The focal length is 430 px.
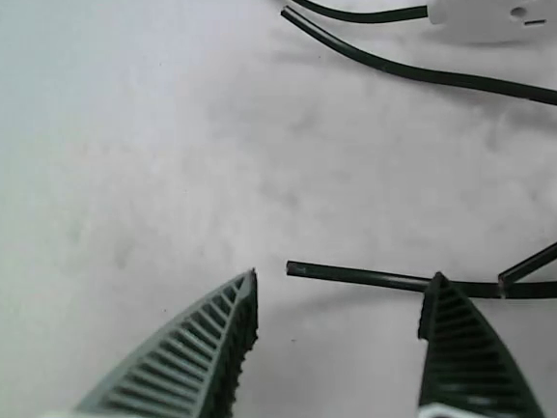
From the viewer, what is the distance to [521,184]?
0.493ft

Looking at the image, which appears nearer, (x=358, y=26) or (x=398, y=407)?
(x=398, y=407)

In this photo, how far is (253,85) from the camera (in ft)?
0.657

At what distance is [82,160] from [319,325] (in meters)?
0.146

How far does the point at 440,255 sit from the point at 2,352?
0.645ft

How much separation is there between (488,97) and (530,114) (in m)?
0.016

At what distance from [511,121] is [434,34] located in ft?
0.160

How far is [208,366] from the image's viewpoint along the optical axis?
0.290ft

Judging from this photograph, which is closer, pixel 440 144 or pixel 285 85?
pixel 440 144

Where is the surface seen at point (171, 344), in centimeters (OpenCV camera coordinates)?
(-2.3, 2.9, 9.3)

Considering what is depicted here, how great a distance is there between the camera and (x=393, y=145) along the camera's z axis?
0.170 m

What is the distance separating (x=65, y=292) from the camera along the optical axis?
200 mm

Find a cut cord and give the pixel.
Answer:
(306, 271)

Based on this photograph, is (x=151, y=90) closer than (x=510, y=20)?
No

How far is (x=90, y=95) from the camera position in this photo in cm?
23.4

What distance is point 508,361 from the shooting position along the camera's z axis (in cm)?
9.4

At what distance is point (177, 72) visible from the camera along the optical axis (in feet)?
0.715

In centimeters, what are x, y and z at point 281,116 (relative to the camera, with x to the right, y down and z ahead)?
(0.1, -4.1, 19.0)
